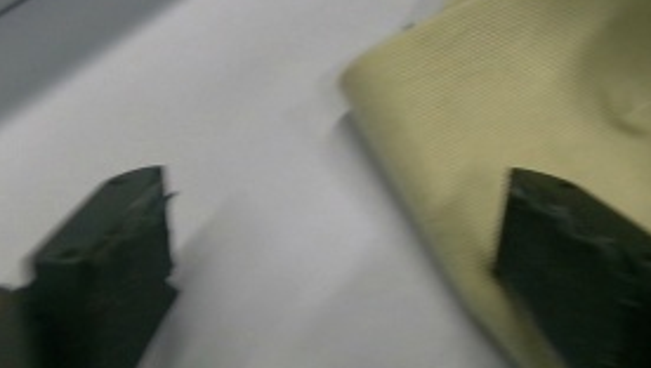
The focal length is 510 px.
The scene depth at pixel x=583, y=126 is 11.5 cm.
The scene depth at pixel x=489, y=355 is 10.8 cm.
The scene depth at pixel x=234, y=347 is 10.4 cm.
The scene depth at pixel x=331, y=213 is 12.1 cm.
